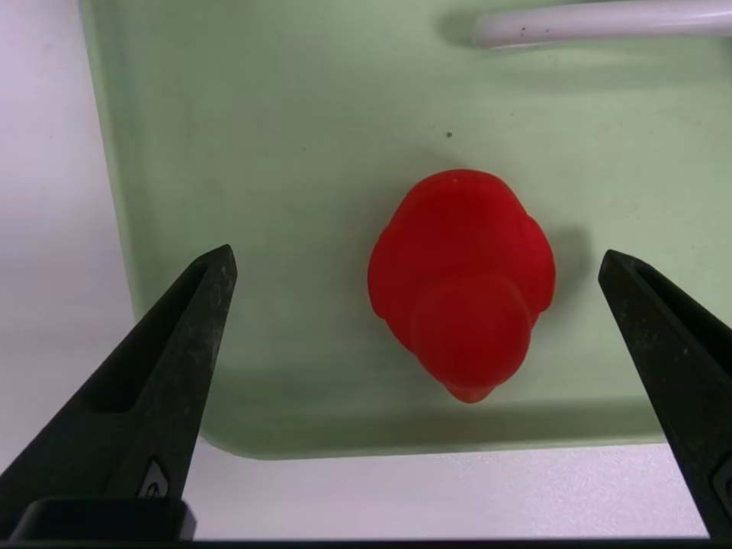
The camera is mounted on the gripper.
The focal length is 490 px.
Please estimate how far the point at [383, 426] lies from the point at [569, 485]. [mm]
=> approximately 61 millimeters
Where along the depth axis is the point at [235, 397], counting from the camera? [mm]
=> approximately 148 millimeters
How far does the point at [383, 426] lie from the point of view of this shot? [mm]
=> approximately 146 millimeters
